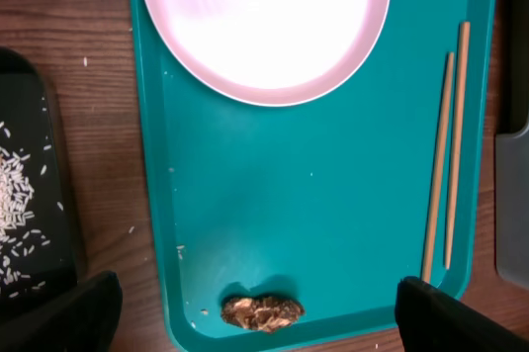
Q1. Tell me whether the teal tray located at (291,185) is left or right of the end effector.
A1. Pretty sure it's right.

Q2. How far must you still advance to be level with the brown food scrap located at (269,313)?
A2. Approx. 4.8 inches.

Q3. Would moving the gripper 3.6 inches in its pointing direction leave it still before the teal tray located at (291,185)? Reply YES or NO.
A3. YES.

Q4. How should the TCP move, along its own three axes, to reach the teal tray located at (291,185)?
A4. Move 1.1 inches right, 2.3 inches down and 7.0 inches forward.

